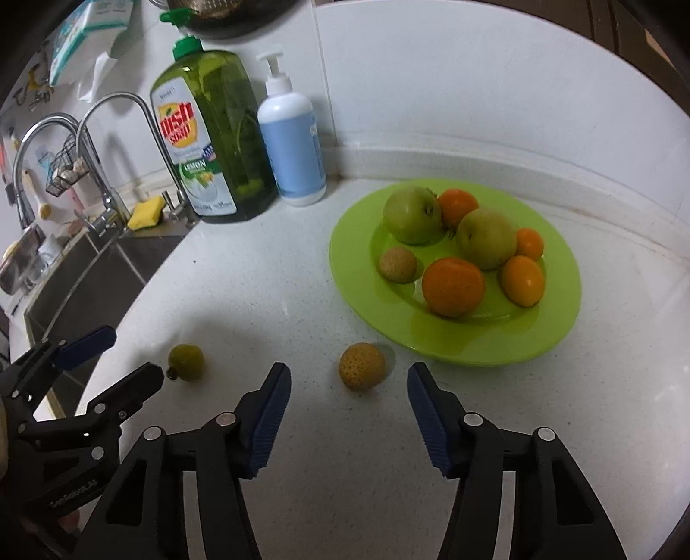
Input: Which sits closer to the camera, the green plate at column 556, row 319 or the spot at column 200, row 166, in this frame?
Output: The green plate at column 556, row 319
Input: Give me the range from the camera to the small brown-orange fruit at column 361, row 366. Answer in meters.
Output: 0.143 m
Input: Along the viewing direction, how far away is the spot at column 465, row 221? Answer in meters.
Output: 0.186 m
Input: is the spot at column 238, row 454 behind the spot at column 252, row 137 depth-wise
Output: No
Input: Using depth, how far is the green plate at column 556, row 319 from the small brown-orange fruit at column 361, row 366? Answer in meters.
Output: 0.142 m
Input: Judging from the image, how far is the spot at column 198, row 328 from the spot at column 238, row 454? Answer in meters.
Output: 0.172 m
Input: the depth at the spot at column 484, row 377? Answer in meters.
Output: 0.149 m
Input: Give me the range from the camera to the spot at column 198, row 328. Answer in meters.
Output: 0.203 m
